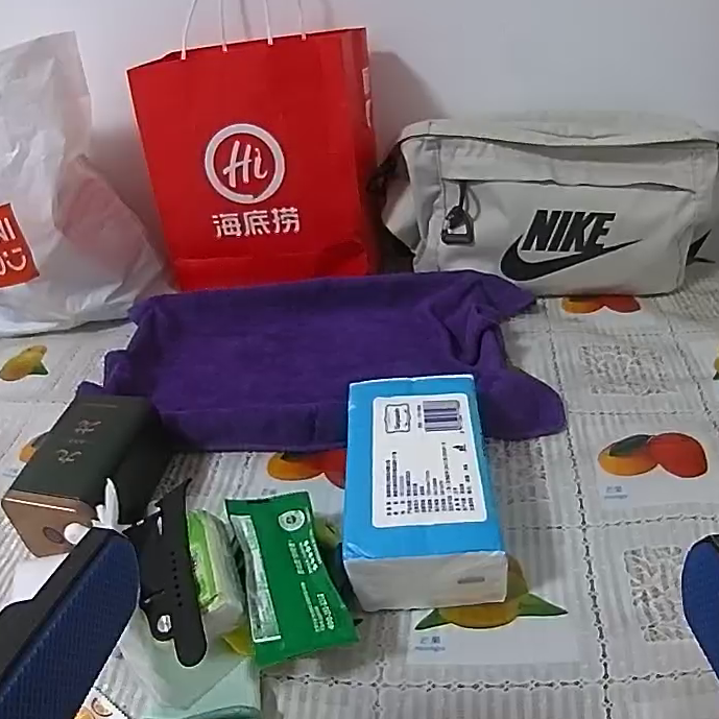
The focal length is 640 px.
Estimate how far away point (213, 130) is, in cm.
59.9
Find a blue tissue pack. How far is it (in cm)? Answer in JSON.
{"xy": [424, 533], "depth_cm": 34.3}
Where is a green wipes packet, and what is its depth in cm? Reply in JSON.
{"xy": [295, 614], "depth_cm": 32.3}
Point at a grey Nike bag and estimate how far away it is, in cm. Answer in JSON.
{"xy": [568, 204], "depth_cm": 61.1}
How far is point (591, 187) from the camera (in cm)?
61.0
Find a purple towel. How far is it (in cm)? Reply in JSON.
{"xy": [249, 368], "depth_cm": 58.2}
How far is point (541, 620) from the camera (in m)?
0.351
